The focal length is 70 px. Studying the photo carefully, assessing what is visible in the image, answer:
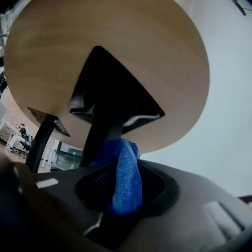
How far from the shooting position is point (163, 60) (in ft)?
0.30

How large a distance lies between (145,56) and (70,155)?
1.12 metres

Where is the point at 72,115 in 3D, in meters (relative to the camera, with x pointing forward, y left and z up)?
(0.236, 0.191, 0.037)

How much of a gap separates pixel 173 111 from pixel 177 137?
0.709 feet

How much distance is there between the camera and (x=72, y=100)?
0.584ft

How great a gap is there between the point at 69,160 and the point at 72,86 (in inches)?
38.90

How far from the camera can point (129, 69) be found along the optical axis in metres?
0.11

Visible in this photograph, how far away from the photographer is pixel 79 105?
195mm

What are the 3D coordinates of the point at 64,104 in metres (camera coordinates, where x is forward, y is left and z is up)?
(0.192, 0.193, 0.067)

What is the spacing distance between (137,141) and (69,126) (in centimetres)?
34.4

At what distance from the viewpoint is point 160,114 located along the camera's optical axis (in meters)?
0.20

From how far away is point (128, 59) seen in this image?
0.10 metres

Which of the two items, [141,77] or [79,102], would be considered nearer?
[141,77]

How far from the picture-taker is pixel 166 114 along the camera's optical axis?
199 mm

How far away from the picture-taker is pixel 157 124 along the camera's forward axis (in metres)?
0.24

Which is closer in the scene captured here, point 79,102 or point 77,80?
point 77,80

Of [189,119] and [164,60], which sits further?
[189,119]
